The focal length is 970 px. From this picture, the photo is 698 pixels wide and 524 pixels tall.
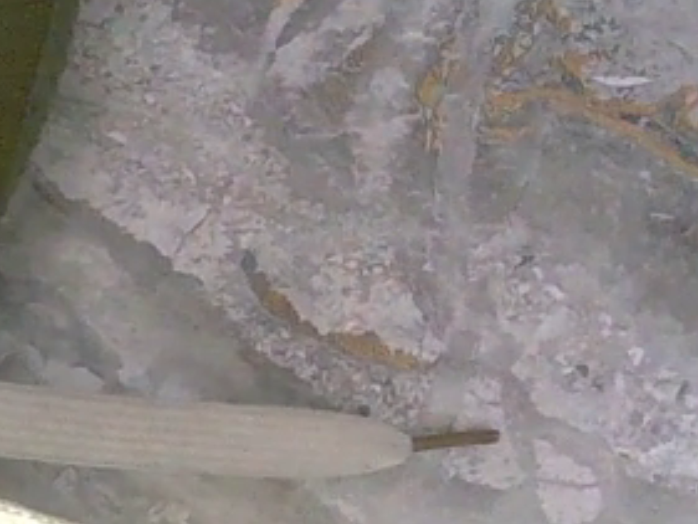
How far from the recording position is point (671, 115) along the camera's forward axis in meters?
0.192

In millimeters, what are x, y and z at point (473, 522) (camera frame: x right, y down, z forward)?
(22, 48, 184)

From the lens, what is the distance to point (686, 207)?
0.191m

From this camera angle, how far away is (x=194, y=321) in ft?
0.585

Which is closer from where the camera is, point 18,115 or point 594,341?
point 18,115

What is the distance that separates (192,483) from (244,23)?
86mm

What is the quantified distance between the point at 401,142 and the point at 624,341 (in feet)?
0.180

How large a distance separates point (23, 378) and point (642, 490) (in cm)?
11.6

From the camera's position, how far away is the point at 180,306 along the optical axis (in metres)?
0.178

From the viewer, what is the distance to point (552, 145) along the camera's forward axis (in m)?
0.188

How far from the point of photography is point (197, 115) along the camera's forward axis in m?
0.180

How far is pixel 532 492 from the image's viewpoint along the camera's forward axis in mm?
185

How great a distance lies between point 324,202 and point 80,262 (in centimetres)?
4.7

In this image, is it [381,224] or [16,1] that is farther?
[381,224]

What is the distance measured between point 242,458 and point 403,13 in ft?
0.287

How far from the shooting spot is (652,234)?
0.190 m

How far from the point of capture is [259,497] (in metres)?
0.179

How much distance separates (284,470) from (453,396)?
0.113ft

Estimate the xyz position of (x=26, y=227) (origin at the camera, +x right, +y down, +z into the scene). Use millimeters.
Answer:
(-60, -6, 175)

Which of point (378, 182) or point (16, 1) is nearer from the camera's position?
point (16, 1)

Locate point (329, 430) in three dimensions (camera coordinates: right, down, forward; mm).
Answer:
(-4, 30, 176)
